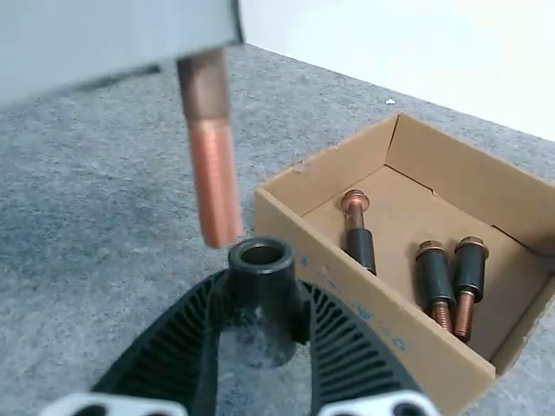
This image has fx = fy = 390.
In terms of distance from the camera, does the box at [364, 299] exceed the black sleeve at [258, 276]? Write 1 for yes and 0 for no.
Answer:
1
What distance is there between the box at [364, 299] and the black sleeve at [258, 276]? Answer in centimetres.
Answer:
11.3
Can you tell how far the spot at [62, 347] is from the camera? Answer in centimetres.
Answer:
20.6
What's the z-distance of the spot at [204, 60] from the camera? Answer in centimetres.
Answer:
7.6
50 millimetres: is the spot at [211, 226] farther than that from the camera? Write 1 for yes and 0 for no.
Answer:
1
